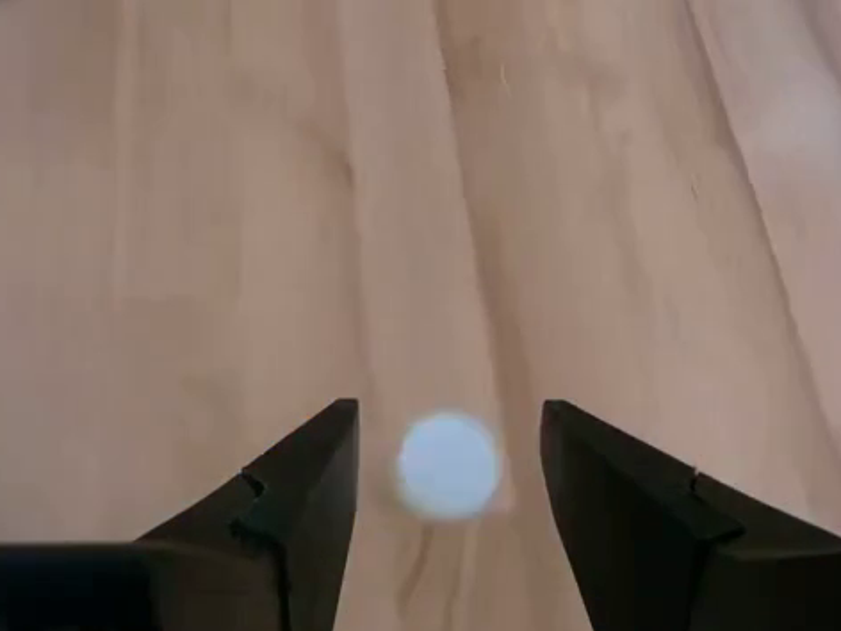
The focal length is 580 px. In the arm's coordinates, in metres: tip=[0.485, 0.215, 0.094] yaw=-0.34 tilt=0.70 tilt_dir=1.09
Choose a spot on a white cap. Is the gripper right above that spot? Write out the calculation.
White cap: at (451, 464)
Going straight down, the gripper lands at: (423, 447)
Gap right in the picture ~ 0.008 m
Gap up in the picture ~ -0.004 m
Picture right, in the arm's axes = (cos(yaw), sin(yaw)) = (cos(-0.34), sin(-0.34)) = (0.943, -0.333)
Picture up, in the arm's axes = (-sin(yaw), cos(yaw)) = (0.333, 0.943)
Move = gap right * picture right + gap up * picture up = 0.008 * (0.943, -0.333) + (-0.004) * (0.333, 0.943) = (0.006, -0.006) m
New position = tip + move = (0.485, 0.215) + (0.006, -0.006) = (0.491, 0.209) m
Distance to move = sqrt(0.006**2 + (-0.006)**2) = 0.008 m
Lined up (within 0.02 m)? 0.008 < 0.02, so yes
